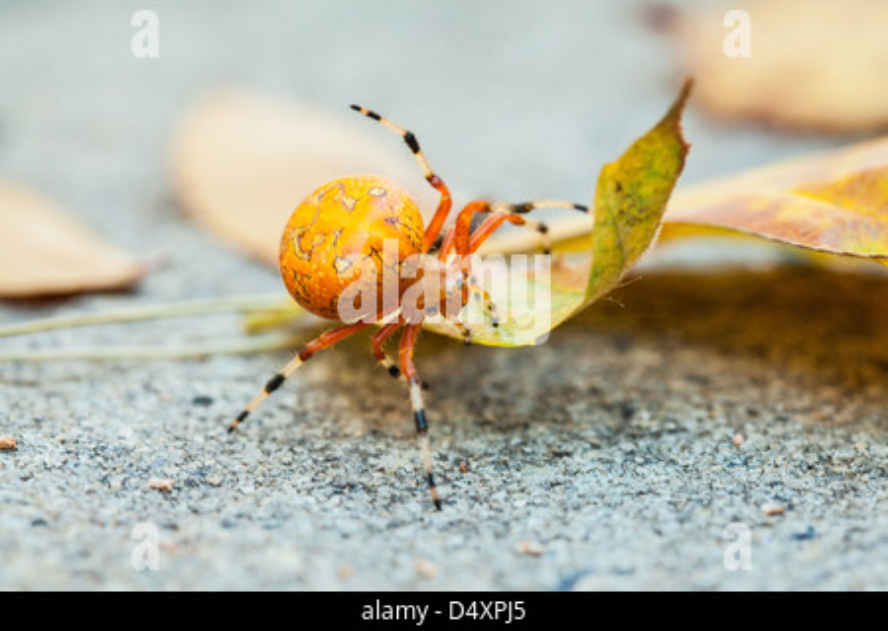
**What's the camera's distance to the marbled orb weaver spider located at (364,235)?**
4.2 inches

